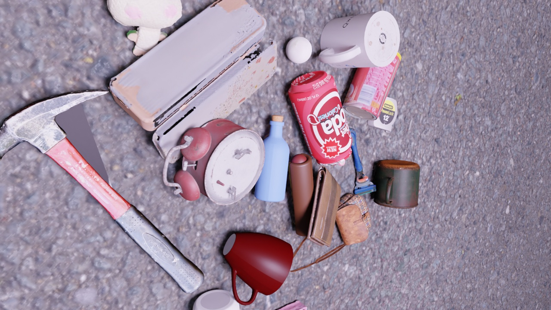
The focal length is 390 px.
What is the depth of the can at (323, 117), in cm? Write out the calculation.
Edges: (309, 72), (340, 165)
True size ≈ 15.8 cm
Size in pixels = √((340 − 309)² + (165 − 72)²) = 98 px
Depth = focal length × true size ÷ size in pixels = 390 × 15.8 ÷ 98 = 62.9 cm
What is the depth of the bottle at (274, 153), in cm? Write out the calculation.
Edges: (278, 115), (268, 201)
True size ≈ 13.5 cm
Size in pixels = √((278 − 268)² + (201 − 115)²) = 87 px
Depth = focal length × true size ÷ size in pixels = 390 × 13.5 ÷ 87 = 60.5 cm
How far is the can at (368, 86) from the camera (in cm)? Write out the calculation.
Edges: (397, 52), (370, 120)
True size ≈ 12.9 cm
Size in pixels = √((397 − 370)² + (120 − 52)²) = 73 px
Depth = focal length × true size ÷ size in pixels = 390 × 12.9 ÷ 73 = 68.9 cm
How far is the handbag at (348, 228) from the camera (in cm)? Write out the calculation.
Edges: (350, 193), (296, 271)
True size ≈ 17.5 cm
Size in pixels = √((350 − 296)² + (271 − 193)²) = 95 px
Depth = focal length × true size ÷ size in pixels = 390 × 17.5 ÷ 95 = 71.8 cm
